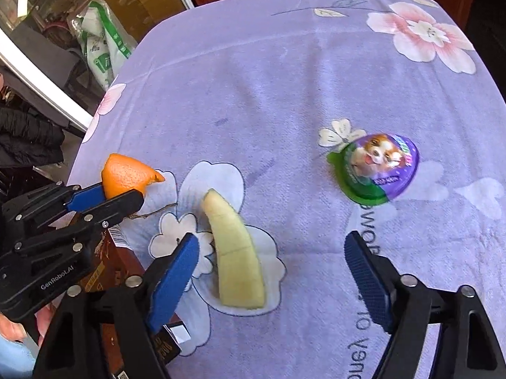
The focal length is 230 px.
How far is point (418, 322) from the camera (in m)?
0.05
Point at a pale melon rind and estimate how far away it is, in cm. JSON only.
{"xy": [234, 256], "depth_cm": 14.6}
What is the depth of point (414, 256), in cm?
12.5
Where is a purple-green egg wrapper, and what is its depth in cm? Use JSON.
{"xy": [376, 167], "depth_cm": 13.3}
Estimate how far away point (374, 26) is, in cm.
21.7
